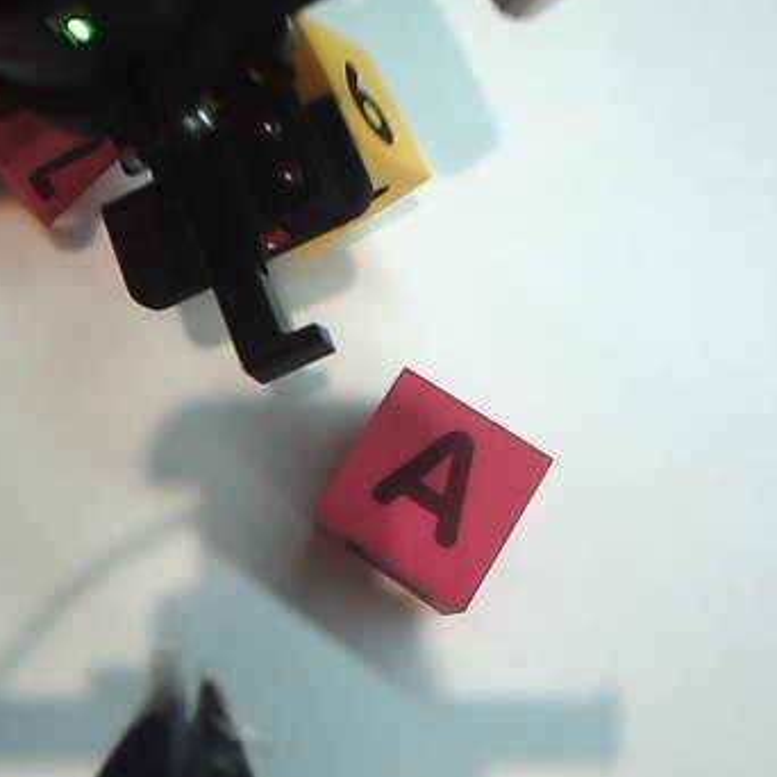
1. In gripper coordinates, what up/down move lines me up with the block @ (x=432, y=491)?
The gripper should go 11.9cm down.
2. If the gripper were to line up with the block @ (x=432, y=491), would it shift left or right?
For the block @ (x=432, y=491), it's right.
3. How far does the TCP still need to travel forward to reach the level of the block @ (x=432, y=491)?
Roughly 16.2cm.
